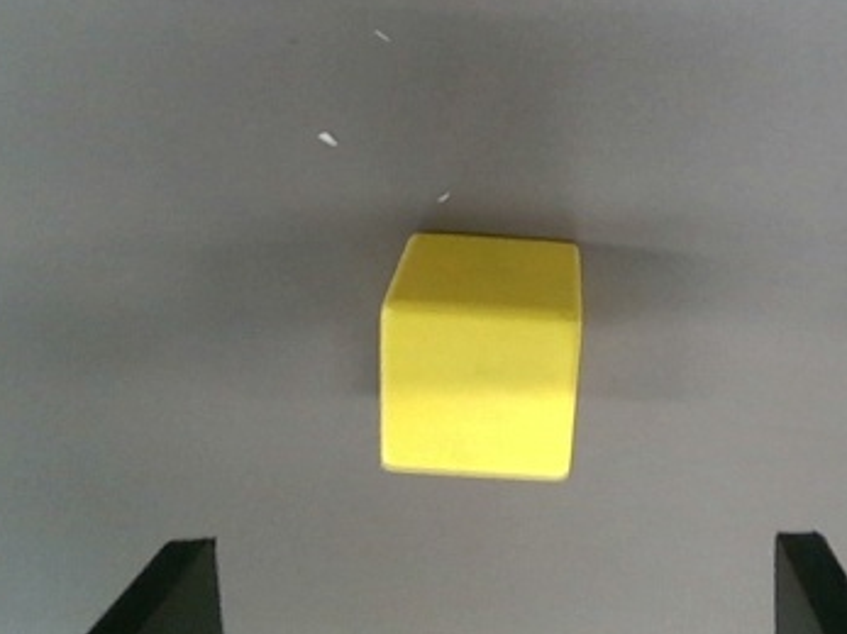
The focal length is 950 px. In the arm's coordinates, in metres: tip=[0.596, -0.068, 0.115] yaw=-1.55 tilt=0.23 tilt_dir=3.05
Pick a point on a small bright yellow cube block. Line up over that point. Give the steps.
Small bright yellow cube block: at (482, 315)
Where the gripper would land: (520, 353)
Gap right in the image ≈ -0.010 m
Gap up in the image ≈ 0.010 m
Image right, in the arm's axes = (cos(yaw), sin(yaw)) = (cos(-1.55), sin(-1.55)) = (0.021, -1.000)
Image up, in the arm's axes = (-sin(yaw), cos(yaw)) = (1.000, 0.021)
Move = gap right × image right + gap up × image up = -0.010 × (0.021, -1.000) + 0.010 × (1.000, 0.021) = (0.010, 0.010) m
Target = tip + move = (0.596, -0.068) + (0.010, 0.010) = (0.606, -0.058) m
Length of the move = √(0.010² + 0.010²) = 0.014 m
Lined up before moving (within 0.02 m)? 0.014 < 0.02, so yes
